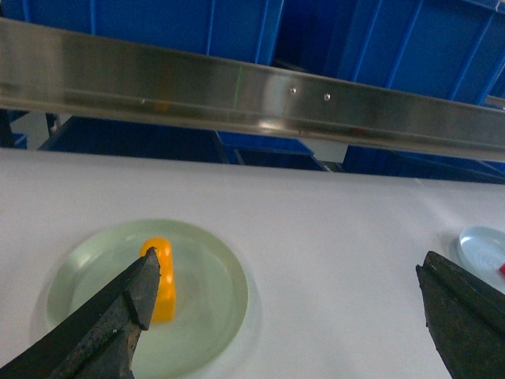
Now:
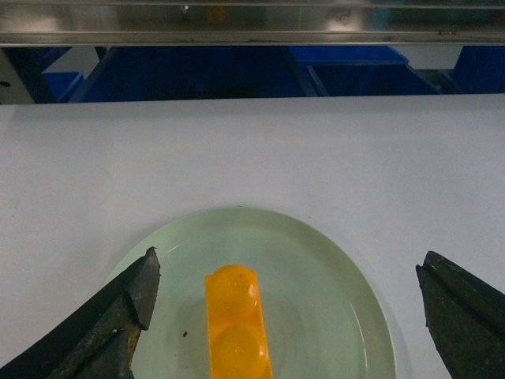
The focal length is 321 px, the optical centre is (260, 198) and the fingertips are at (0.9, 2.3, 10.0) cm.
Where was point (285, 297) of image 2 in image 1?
[188, 272]
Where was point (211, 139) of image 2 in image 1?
[149, 182]
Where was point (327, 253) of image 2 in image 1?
[219, 249]
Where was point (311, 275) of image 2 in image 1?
[207, 261]
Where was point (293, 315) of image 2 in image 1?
[193, 281]
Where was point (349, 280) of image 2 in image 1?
[231, 264]
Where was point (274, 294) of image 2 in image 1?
[182, 270]
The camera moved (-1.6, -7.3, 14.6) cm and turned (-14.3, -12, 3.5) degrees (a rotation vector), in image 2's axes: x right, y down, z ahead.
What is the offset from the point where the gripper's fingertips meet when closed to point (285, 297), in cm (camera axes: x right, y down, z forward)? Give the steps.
In image 1: (188, 272)
Lens distortion: small
Corrected for the turn = (188, 272) rotated by (14.3, 12, -3.5) degrees = (260, 192)
Parallax in y = 192 − 297 = -105 px
Pixels from centre = 192 − 198 = -6 px
Depth = (focal length × move down − pixels from centre × move ahead) ÷ parallax = (321 × (-7.3) − (-6) × 14.6) ÷ (-105) = (-2343.3 − (-87.6)) ÷ (-105) = -2255.7 ÷ (-105) = 21.5 cm
Right of the camera = (x − centre x) × depth ÷ focal length = (285 − 260) × 21.5 ÷ 321 = 1.7 cm
Down from the camera = (y − centre y) × depth ÷ focal length = (297 − 198) × 21.5 ÷ 321 = 6.6 cm
Offset = (right, down, depth) − fingertips = (1.7, 6.6, 21.5) − (0.9, 2.3, 10.0) = (0.8, 4.3, 11.5) cm
Is that point where the fingertips would close? no
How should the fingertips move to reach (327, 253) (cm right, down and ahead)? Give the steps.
In image 1: (219, 249)
Lens distortion: small
Corrected for the turn = (219, 249) rotated by (14.3, 12, -3.5) degrees = (288, 168)
Parallax in y = 168 − 253 = -85 px
Pixels from centre = 168 − 198 = -30 px
Depth = (focal length × move down − pixels from centre × move ahead) ÷ parallax = (321 × (-7.3) − (-30) × 14.6) ÷ (-85) = (-2343.3 − (-438)) ÷ (-85) = -1905.3 ÷ (-85) = 22.4 cm
Right of the camera = (x − centre x) × depth ÷ focal length = (327 − 260) × 22.4 ÷ 321 = 4.7 cm
Down from the camera = (y − centre y) × depth ÷ focal length = (253 − 198) × 22.4 ÷ 321 = 3.8 cm
Offset = (right, down, depth) − fingertips = (4.7, 3.8, 22.4) − (0.9, 2.3, 10.0) = (3.8, 1.5, 12.4) cm
Is that point where the fingertips would close? no
